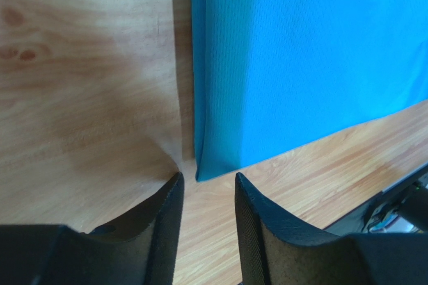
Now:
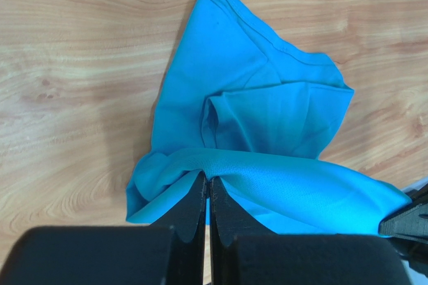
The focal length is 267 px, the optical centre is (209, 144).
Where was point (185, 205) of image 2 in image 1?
on the gripper
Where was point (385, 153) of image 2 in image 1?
out of view
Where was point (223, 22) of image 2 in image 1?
out of view
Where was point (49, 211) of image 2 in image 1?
hidden
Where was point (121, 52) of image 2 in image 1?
out of view
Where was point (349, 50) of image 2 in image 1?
out of view
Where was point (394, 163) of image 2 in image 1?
out of view
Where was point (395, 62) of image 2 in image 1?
out of view
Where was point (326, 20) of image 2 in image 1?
out of view
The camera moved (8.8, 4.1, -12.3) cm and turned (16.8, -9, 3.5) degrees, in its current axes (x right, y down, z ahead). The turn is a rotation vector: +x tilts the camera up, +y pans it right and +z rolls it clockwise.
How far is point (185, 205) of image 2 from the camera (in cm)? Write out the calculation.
Match in image 1: it moves with the camera, so can't triangulate
Depth by eye ≈ 9.6 cm
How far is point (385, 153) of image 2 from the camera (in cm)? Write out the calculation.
Match in image 1: out of view, so can't triangulate
Depth by eye ≈ 43.8 cm
